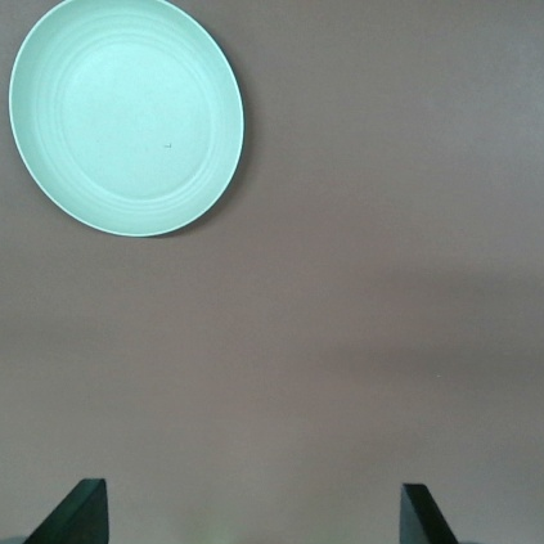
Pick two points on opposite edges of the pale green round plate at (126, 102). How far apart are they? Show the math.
Real size ≈ 22.5 cm
Opposite edges: (10, 118), (242, 118)
Size in pixels = 242 − 10 = 232 px
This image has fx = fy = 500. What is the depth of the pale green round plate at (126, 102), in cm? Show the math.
Distance from the camera = focal length × real size ÷ size in pixels = 500 × 22.5 ÷ 232 = 48.5 cm
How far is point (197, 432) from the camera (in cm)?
62.7
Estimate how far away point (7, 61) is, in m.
0.486
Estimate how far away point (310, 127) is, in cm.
51.4
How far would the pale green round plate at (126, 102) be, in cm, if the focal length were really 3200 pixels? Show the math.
Distance from the camera = focal length × real size ÷ size in pixels = 3200 × 22.5 ÷ 232 = 310.3 cm
